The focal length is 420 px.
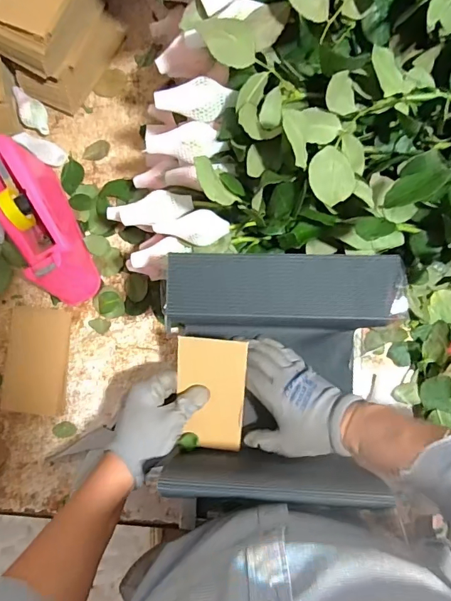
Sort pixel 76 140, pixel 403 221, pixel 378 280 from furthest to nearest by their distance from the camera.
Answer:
1. pixel 76 140
2. pixel 403 221
3. pixel 378 280

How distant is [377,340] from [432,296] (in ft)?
0.285

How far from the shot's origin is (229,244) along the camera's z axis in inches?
18.60

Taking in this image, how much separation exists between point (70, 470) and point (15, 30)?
55.0 cm

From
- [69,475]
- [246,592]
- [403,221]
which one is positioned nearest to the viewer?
[246,592]

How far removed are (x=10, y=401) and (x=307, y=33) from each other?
555mm

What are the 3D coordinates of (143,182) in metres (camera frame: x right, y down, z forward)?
(-0.106, -0.148, 0.552)

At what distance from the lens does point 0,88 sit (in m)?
0.582

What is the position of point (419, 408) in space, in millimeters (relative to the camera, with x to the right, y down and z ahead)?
(244, 139, 539)

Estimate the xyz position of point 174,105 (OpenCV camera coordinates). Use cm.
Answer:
(-5.0, -18.5, 41.9)

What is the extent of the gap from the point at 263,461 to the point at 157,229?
28.7 centimetres

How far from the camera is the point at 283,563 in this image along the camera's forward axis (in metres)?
0.278

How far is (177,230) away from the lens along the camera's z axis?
0.459 m

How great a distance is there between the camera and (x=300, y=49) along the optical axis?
0.424 metres

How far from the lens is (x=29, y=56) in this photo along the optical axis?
1.738 feet

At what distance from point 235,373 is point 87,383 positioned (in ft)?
0.713

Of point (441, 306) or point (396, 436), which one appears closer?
point (396, 436)

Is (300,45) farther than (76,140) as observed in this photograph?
No

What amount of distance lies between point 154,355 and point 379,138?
364 mm

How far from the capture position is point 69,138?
61.4cm

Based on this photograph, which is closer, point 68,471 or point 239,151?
point 239,151

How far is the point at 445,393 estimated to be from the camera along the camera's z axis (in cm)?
52.8

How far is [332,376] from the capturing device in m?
0.524
